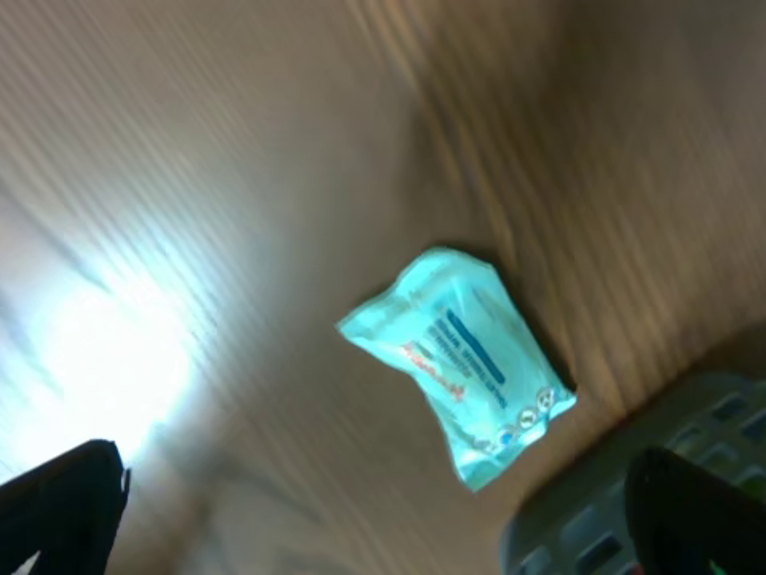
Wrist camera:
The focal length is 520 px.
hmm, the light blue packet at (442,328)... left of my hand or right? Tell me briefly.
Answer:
Right!
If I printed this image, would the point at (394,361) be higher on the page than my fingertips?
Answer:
Yes.
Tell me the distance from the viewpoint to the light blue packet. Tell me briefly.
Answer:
It's about 0.269 metres away.
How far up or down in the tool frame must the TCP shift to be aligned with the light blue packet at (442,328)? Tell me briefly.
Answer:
You'd move 0.064 metres down.
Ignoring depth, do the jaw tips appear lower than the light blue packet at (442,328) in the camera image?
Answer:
Yes.
